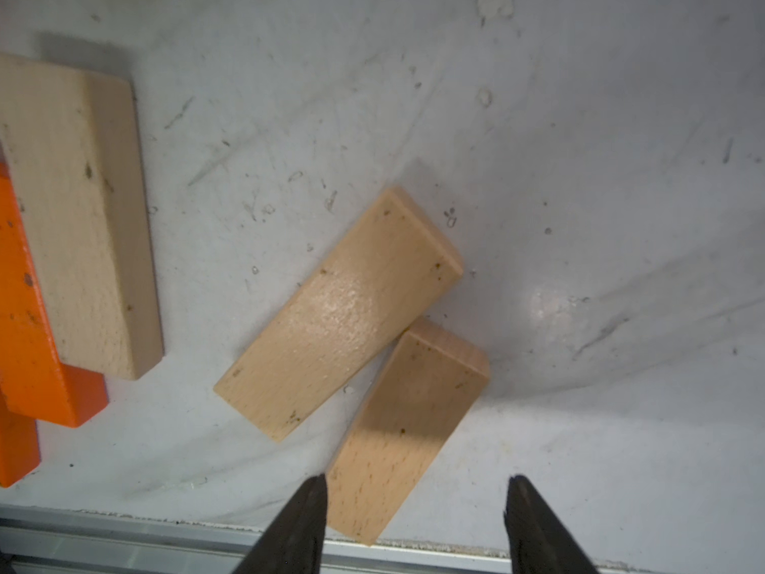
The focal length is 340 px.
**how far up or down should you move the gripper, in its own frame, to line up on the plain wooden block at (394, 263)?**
2.2 inches up

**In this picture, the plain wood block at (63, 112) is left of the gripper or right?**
left

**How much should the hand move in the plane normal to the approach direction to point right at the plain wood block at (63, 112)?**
3.6 inches left and 3.5 inches up

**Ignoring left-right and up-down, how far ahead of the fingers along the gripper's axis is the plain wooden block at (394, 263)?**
around 0.9 inches

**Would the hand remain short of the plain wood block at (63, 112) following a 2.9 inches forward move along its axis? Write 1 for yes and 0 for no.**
0

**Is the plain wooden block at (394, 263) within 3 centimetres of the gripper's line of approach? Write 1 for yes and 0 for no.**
0

